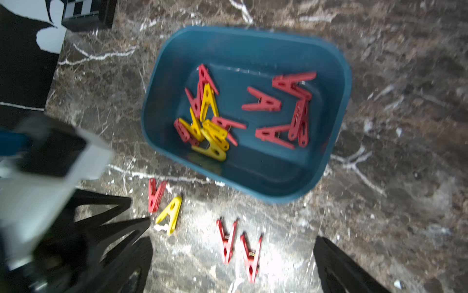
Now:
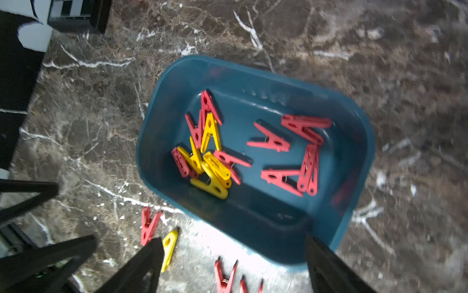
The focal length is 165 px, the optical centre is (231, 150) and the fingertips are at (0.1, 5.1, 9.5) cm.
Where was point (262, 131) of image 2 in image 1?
[255, 94]
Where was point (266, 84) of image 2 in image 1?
[256, 46]
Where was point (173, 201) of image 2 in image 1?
[180, 159]
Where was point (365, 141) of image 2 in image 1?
[343, 82]
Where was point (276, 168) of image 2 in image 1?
[269, 126]
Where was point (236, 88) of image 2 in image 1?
[230, 58]
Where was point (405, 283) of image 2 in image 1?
[396, 220]
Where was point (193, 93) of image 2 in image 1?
[191, 68]
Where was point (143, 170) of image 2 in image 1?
[148, 135]
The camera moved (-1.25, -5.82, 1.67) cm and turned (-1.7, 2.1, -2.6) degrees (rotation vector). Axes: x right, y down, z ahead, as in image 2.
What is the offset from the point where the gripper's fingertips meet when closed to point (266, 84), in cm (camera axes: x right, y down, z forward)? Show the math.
Match in image 1: (256, 46)
Lens distortion: small
With the camera's turn undone = (256, 46) rotated by (1.7, -2.1, 2.6) degrees = (255, 41)
Parallax in y = 41 - 84 = -43 px
Pixels from centre = 41 - 150 = -109 px
Depth = (focal length × move down - pixels from centre × move ahead) / parallax = (165 × (-5.82) - (-109) × 1.67) / (-43) = (-960.3 - (-182.03)) / (-43) = -778.27 / (-43) = 18.1 cm
Right of the camera ≈ 3.9 cm
Down from the camera ≈ -6.7 cm
Offset = (right, down, depth) - fingertips = (3.9, -6.7, 18.1) - (0.1, 5.1, 9.5) = (3.8, -11.8, 8.6) cm
Between the fingers? no
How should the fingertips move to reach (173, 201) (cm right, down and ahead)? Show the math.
Match in image 1: (180, 159)
Lens distortion: small
With the camera's turn undone = (180, 159) rotated by (1.7, -2.1, 2.6) degrees = (173, 152)
Parallax in y = 152 - 201 = -49 px
Pixels from centre = 152 - 150 = 2 px
Depth = (focal length × move down - pixels from centre × move ahead) / parallax = (165 × (-5.82) - 2 × 1.67) / (-49) = (-960.3 - 3.34) / (-49) = -963.64 / (-49) = 19.7 cm
Right of the camera ≈ -7.0 cm
Down from the camera ≈ 5.6 cm
Offset = (right, down, depth) - fingertips = (-7.0, 5.6, 19.7) - (0.1, 5.1, 9.5) = (-7.1, 0.5, 10.2) cm
Between the fingers? no
